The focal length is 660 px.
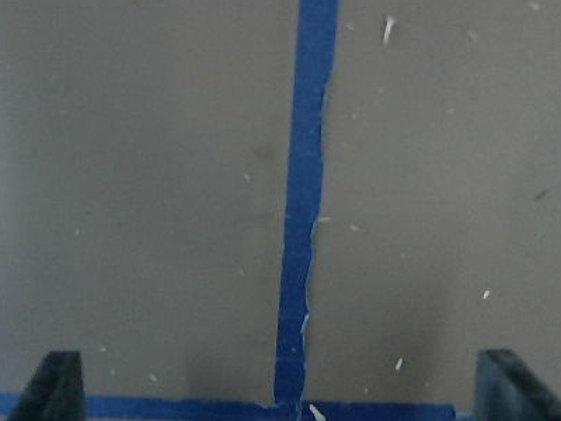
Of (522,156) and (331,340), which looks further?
(331,340)

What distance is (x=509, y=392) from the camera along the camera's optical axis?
12.7 centimetres

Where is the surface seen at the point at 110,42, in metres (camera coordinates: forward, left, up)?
(0.166, 0.044, 0.043)

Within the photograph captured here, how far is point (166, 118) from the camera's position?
17.5 cm

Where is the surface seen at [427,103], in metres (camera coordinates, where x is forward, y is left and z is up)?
(0.176, -0.039, 0.028)

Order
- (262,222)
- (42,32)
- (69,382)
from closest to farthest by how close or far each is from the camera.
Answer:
(69,382)
(42,32)
(262,222)

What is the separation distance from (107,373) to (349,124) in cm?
11.2

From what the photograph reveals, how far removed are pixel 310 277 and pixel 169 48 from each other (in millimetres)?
79

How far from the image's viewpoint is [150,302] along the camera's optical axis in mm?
200

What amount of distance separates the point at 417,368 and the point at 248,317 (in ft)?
0.19

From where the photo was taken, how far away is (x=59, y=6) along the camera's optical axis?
0.16m

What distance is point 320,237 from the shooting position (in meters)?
0.19

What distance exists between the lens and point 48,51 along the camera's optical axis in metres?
0.17

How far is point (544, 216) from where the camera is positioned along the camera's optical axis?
19.2 cm

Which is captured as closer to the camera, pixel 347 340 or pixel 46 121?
pixel 46 121

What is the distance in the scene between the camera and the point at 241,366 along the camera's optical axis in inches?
8.31

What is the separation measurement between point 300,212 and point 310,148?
0.02 meters

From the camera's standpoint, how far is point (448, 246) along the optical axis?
0.20 metres

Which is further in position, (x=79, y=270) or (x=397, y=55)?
(x=79, y=270)

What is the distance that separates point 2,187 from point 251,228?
0.07 meters

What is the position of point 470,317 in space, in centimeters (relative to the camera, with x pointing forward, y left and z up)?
(20.6, -5.8, -3.3)

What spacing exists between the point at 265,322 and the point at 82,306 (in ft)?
0.19

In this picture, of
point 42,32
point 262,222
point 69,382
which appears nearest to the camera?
point 69,382
